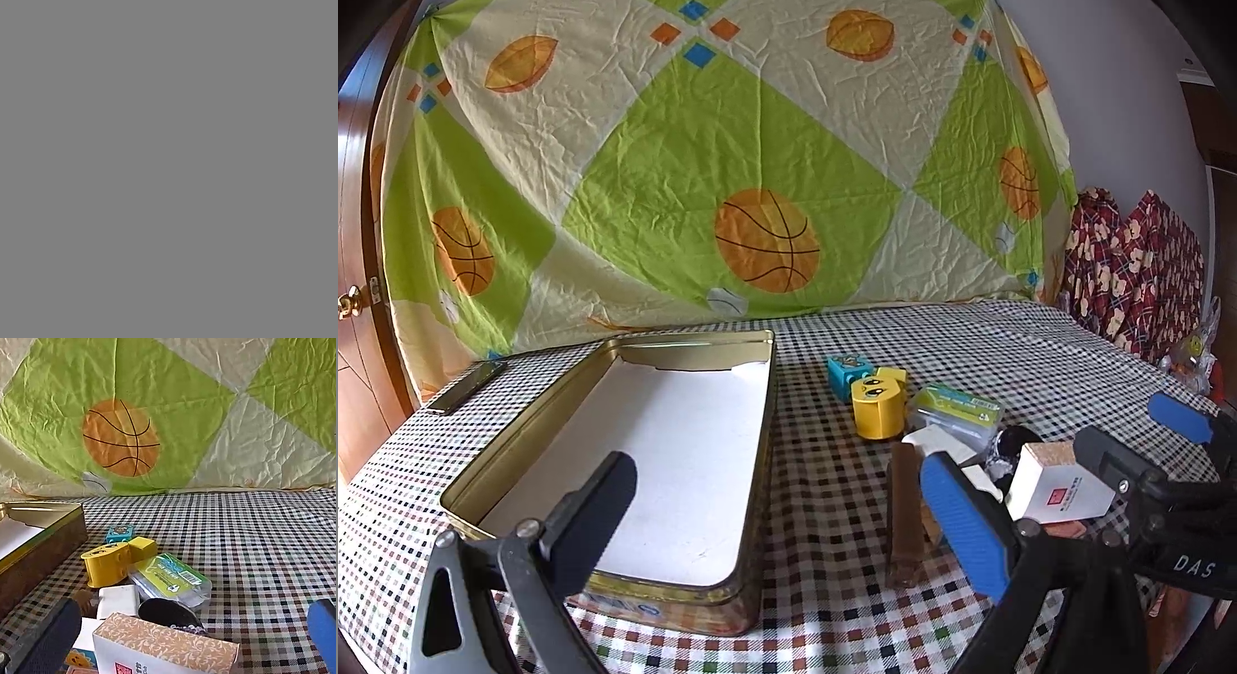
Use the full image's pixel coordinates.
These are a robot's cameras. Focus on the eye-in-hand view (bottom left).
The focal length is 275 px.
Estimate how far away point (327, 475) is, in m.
0.561
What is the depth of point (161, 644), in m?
0.130
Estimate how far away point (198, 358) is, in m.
0.465
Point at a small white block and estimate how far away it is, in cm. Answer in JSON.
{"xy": [116, 600], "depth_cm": 22.2}
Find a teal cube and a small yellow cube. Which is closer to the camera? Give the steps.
Teal cube: at (119, 532), depth: about 33.5 cm
Small yellow cube: at (142, 547), depth: about 29.9 cm
Compare the depths: 29.9 < 33.5
Closer: small yellow cube
